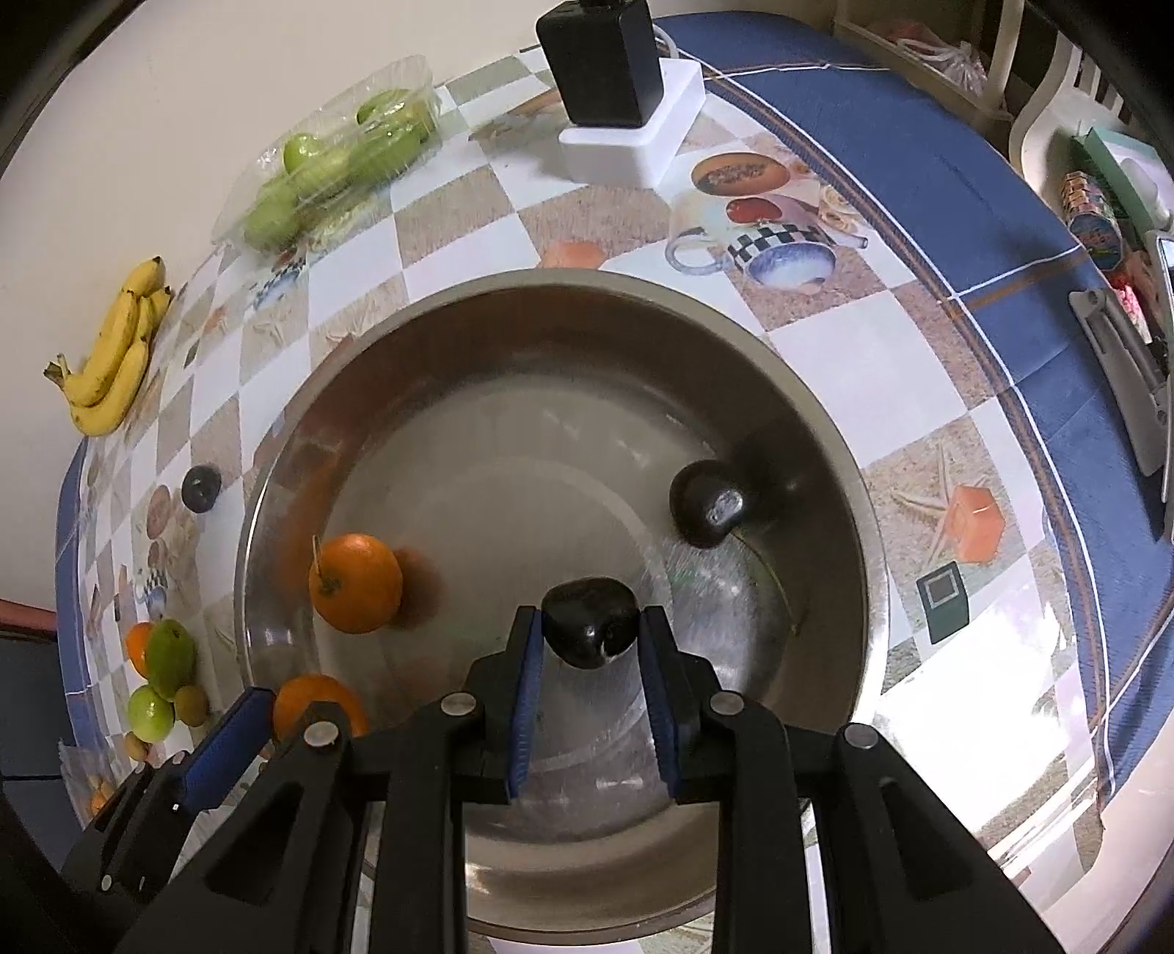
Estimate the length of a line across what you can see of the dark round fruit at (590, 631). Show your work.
Actual size ~ 2.5 cm
Edge pixels: (590, 577), (590, 668)
Size in pixels = 668 - 577 = 91 px
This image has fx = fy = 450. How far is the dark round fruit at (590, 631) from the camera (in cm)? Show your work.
Depth = focal length * actual size / size in pixels = 450 * 2.5 / 91 = 12.4 cm
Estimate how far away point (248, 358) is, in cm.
22.0
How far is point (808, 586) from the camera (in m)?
0.122
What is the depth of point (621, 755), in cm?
13.6
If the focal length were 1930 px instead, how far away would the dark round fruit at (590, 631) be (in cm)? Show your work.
Depth = focal length * actual size / size in pixels = 1930 * 2.5 / 91 = 53.0 cm
